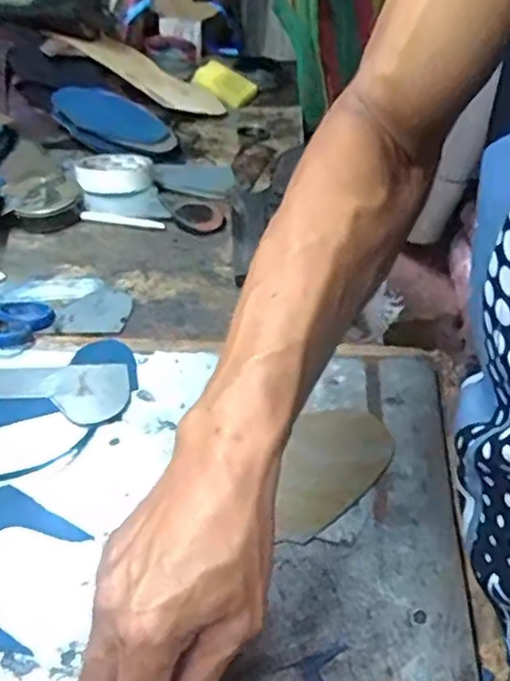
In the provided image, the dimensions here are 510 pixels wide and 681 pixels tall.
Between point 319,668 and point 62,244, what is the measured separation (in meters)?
0.481

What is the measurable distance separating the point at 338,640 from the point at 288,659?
0.099 ft

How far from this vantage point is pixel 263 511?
312mm

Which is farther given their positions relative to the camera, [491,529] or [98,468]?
[98,468]

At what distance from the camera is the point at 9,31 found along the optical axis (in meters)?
0.936

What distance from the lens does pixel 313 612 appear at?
392mm

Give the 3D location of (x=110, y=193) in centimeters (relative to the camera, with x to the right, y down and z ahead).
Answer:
(-15.7, -16.1, 76.1)

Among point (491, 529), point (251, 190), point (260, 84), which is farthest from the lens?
point (260, 84)

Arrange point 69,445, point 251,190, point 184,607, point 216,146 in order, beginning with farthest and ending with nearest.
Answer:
1. point 216,146
2. point 251,190
3. point 69,445
4. point 184,607

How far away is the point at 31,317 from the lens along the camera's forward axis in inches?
22.72

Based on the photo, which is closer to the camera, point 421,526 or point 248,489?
point 248,489

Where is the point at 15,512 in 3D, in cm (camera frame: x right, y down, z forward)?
(-15.0, 10.9, 44.3)

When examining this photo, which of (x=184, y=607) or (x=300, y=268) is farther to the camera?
(x=300, y=268)

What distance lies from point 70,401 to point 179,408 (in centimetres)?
7.9

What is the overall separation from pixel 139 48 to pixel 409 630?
37.51 inches

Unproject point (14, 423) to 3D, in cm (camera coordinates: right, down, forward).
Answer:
(-16.9, 5.9, 49.6)

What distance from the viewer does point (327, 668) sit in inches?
14.63

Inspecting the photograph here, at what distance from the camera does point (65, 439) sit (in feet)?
1.579

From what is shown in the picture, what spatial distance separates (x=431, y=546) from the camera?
41.8 centimetres

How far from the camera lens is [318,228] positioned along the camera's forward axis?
1.188 feet

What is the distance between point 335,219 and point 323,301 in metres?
0.045

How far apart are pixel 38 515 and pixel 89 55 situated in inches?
29.39

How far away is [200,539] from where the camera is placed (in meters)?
0.300
